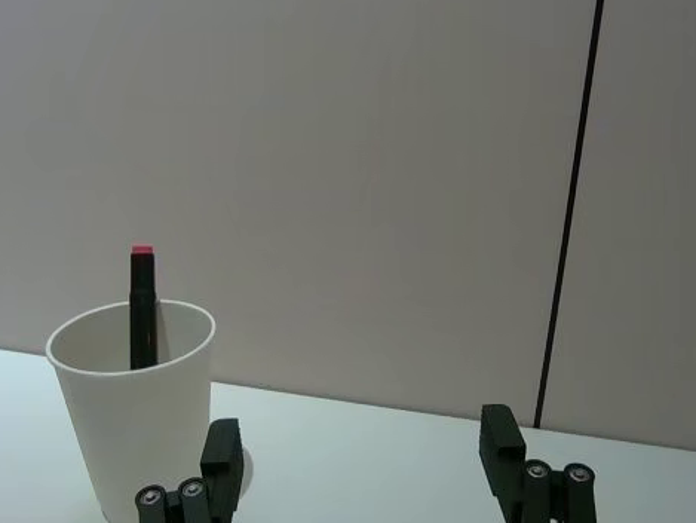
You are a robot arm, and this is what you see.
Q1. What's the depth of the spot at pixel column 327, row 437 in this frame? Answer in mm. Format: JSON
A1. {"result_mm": 425}

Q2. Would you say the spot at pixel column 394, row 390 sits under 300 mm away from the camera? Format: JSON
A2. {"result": false}

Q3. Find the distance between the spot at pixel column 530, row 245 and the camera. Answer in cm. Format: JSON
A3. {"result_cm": 39.4}

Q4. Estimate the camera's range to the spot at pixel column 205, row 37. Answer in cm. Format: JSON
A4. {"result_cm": 39.6}

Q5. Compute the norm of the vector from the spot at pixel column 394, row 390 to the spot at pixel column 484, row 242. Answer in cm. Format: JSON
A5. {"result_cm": 14.0}

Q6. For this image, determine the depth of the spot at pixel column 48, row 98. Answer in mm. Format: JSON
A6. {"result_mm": 441}

